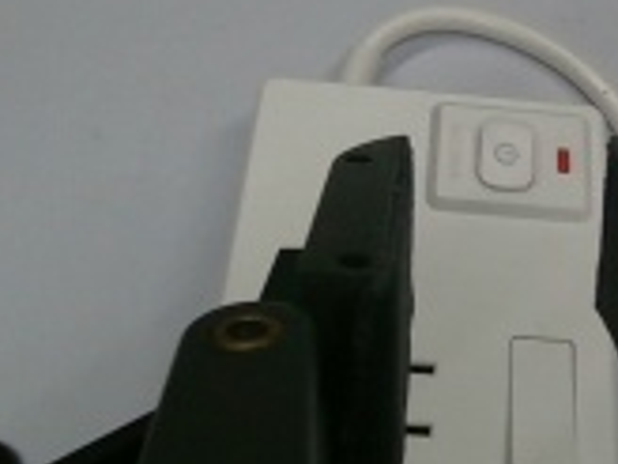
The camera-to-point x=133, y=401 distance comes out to 20 centimetres.
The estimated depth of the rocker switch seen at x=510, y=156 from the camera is 19 centimetres.
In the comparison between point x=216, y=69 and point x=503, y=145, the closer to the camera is point x=503, y=145.
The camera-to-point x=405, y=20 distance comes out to 23 centimetres.
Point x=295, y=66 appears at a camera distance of 24 centimetres.
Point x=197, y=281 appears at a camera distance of 21 centimetres.
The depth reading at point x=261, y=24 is 25 centimetres.
